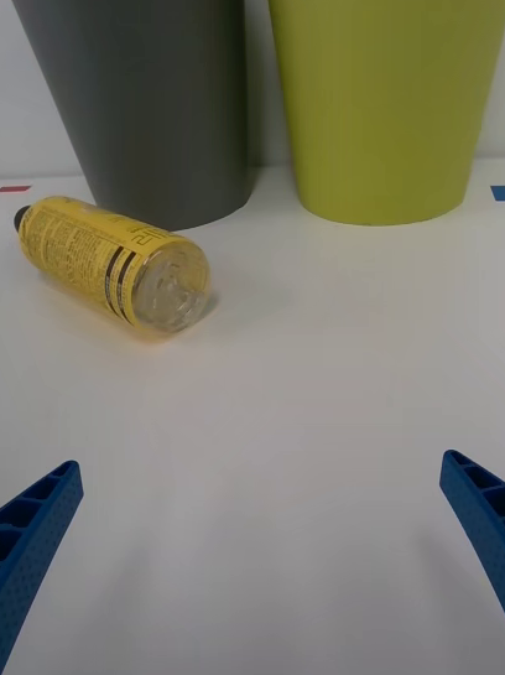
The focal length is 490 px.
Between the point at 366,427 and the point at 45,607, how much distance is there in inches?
6.13

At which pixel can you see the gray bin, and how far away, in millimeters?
(140, 68), 361 millimeters

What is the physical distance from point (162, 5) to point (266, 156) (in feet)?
0.774

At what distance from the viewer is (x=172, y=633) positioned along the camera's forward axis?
0.566ft

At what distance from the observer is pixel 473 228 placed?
0.391 metres

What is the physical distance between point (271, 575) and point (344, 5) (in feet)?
1.117

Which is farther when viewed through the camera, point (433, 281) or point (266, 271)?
point (266, 271)

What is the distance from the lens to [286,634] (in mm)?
168

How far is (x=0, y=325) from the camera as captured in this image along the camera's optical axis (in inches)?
13.83

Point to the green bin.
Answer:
(386, 68)

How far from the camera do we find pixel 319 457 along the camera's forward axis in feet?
0.743

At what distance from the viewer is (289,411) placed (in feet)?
0.827

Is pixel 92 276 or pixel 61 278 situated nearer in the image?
pixel 92 276

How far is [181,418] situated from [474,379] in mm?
157

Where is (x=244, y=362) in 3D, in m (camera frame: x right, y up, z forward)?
(-0.005, -0.015, 0.289)

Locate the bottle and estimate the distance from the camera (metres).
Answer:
[109,260], 0.291 metres

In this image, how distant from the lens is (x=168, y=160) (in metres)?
0.410

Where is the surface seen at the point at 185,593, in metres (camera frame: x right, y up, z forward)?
(-0.025, -0.096, 0.183)

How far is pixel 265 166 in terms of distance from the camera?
568 millimetres

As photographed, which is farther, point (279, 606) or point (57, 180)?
point (57, 180)
